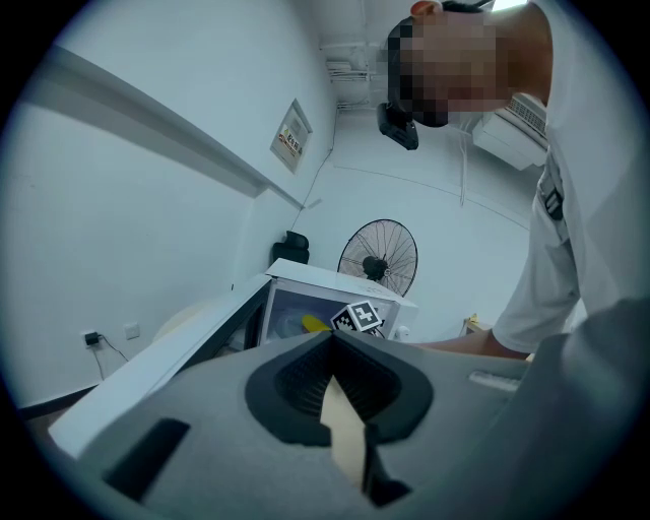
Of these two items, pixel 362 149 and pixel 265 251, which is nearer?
pixel 265 251

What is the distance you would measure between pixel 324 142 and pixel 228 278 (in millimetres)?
1862

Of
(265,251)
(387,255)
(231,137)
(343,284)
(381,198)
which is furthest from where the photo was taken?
(381,198)

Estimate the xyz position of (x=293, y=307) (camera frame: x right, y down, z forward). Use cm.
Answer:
(-14.9, 20.9, 63.1)

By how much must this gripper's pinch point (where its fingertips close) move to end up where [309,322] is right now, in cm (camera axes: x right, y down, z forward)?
(-6.3, 13.6, 32.2)

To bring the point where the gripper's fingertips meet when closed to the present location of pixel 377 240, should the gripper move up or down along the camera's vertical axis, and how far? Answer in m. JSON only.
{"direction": "up", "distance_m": 0.197}

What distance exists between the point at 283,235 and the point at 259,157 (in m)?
0.825

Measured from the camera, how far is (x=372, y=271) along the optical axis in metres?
1.194

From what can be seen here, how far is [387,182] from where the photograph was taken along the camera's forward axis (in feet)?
5.282

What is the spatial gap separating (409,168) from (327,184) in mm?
1016

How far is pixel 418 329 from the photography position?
1523mm

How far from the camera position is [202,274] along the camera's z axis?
2.969 ft

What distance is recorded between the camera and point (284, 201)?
4.681 ft

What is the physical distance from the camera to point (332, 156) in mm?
1766

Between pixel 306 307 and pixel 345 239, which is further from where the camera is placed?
pixel 345 239

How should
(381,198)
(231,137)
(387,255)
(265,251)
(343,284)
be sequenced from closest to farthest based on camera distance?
1. (343,284)
2. (231,137)
3. (387,255)
4. (265,251)
5. (381,198)

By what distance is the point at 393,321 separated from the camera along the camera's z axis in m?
0.394

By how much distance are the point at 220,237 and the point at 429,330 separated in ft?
7.403

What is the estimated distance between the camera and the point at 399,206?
1580 mm

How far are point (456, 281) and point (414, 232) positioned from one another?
29.98 inches

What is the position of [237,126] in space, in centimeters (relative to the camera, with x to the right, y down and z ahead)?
(-51.8, -75.7, 63.7)

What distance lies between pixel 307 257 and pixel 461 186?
6.799 feet

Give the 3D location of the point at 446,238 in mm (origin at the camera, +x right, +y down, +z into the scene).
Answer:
(1326, -229, 1462)

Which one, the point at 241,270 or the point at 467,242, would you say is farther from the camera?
the point at 467,242

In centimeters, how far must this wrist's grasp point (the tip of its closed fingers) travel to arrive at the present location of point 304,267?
44.7

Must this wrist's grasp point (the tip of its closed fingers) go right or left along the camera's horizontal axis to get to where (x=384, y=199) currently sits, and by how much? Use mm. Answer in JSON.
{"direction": "right", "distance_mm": 633}

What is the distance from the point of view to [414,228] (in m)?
1.543
